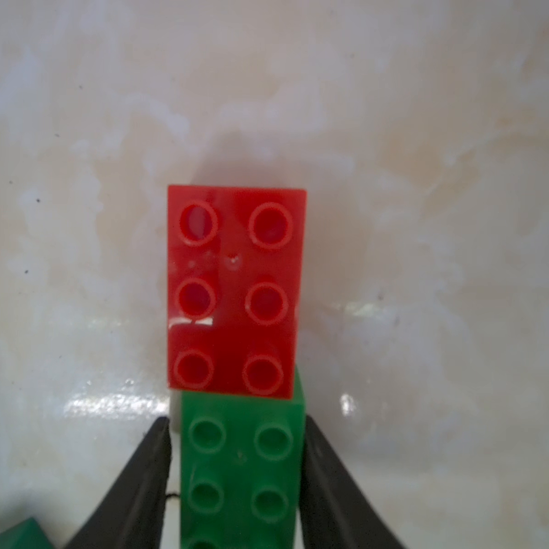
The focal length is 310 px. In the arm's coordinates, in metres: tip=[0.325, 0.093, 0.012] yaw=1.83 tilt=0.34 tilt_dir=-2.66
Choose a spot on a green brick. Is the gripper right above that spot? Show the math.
Green brick: at (240, 470)
Where the gripper would land: (235, 441)
Gap right in the image ≈ 0.003 m
Gap up in the image ≈ 0.005 m (as if seen from straight overhead; perspective puts the point's pixel below the landing spot)
Image right, in the arm's axes = (cos(yaw), sin(yaw)) = (cos(1.83), sin(1.83)) = (-0.256, 0.967)
Image up, in the arm's axes = (-sin(yaw), cos(yaw)) = (-0.967, -0.256)
Move = gap right × image right + gap up × image up = 0.003 × (-0.256, 0.967) + 0.005 × (-0.967, -0.256) = (-0.006, 0.002) m
Target = tip + move = (0.325, 0.093) + (-0.006, 0.002) = (0.319, 0.095) m
Distance to move = √((-0.006)² + 0.002²) = 0.006 m
Lined up (within 0.02 m)? 0.006 < 0.02, so yes
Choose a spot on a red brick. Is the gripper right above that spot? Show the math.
Red brick: at (236, 290)
Where the gripper would land: (235, 441)
Gap right in the image ≈ 0.002 m
Gap up in the image ≈ 0.048 m
Image right, in the arm's axes = (cos(yaw), sin(yaw)) = (cos(1.83), sin(1.83)) = (-0.256, 0.967)
Image up, in the arm's axes = (-sin(yaw), cos(yaw)) = (-0.967, -0.256)
Move = gap right × image right + gap up × image up = 0.002 × (-0.256, 0.967) + 0.048 × (-0.967, -0.256) = (-0.047, -0.010) m
Target = tip + move = (0.325, 0.093) + (-0.047, -0.010) = (0.278, 0.083) m
Distance to move = √((-0.047)² + (-0.010)²) = 0.048 m
Lined up (within 0.02 m)? 0.048 ≥ 0.02, so no
